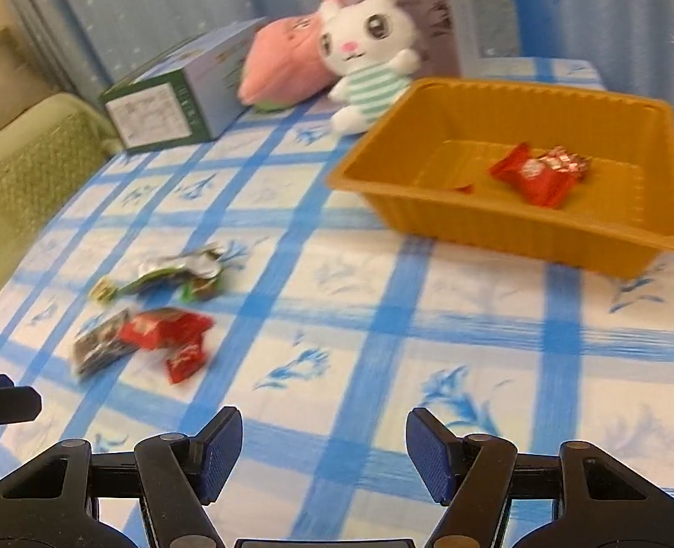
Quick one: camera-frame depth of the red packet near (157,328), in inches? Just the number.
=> 13.0
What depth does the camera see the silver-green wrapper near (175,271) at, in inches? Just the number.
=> 15.9
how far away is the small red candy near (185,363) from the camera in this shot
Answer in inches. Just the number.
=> 13.0
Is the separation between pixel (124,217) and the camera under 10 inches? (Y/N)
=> N.
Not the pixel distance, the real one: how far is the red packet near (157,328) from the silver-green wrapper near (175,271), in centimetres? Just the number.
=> 8.6
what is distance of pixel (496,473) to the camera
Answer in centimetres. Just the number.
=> 7.6
